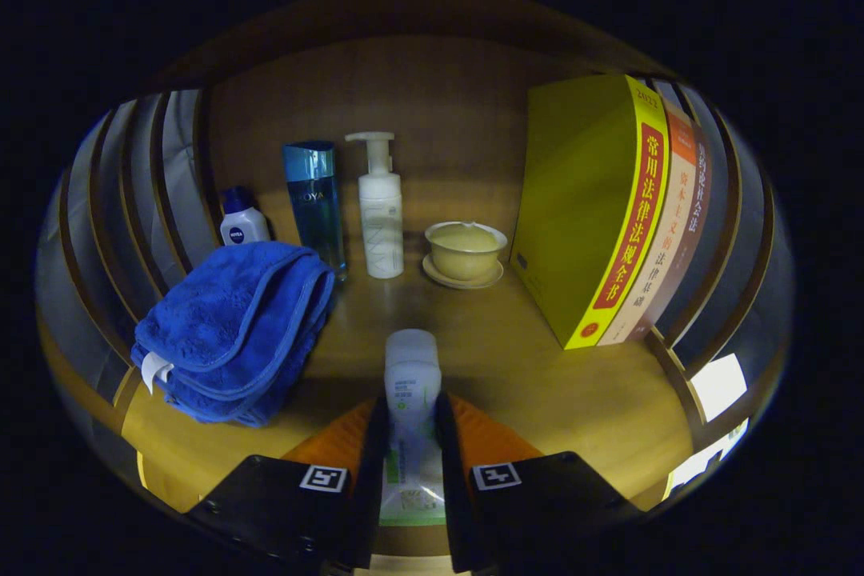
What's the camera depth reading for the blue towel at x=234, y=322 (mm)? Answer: 143
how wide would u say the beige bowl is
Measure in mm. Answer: 67
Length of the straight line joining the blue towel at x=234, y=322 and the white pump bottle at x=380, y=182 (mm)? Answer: 192
